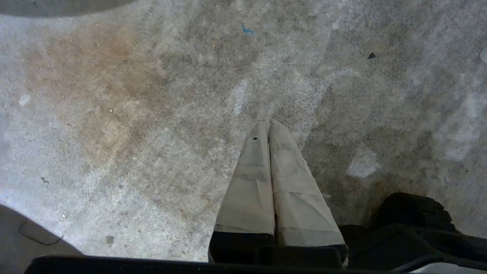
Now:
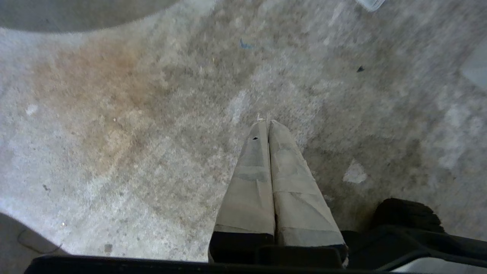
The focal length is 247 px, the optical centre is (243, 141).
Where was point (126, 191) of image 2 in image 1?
[126, 183]
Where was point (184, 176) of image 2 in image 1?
[184, 168]
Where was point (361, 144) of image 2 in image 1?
[369, 136]
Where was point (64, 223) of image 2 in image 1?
[64, 215]
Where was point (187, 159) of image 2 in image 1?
[187, 151]
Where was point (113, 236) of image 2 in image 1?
[114, 228]
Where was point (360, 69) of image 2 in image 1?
[371, 55]
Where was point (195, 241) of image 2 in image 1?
[196, 233]
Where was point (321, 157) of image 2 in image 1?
[327, 150]
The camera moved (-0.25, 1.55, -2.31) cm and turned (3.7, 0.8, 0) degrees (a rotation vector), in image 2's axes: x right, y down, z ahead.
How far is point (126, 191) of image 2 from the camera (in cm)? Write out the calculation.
Same point in image 1: (126, 183)
Lens distortion: small
With the camera's turn undone = (126, 183) rotated by (-3.7, -0.8, 0) degrees = (120, 200)
Disparity in y = 200 − 191 = 9 px, too small to triangulate
Depth ≈ 54.0 cm
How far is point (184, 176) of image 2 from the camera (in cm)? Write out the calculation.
Same point in image 1: (184, 168)
Lens distortion: small
With the camera's turn undone = (184, 168) rotated by (-3.7, -0.8, 0) degrees = (180, 184)
Disparity in y = 184 − 176 = 8 px, too small to triangulate
Depth ≈ 53.3 cm
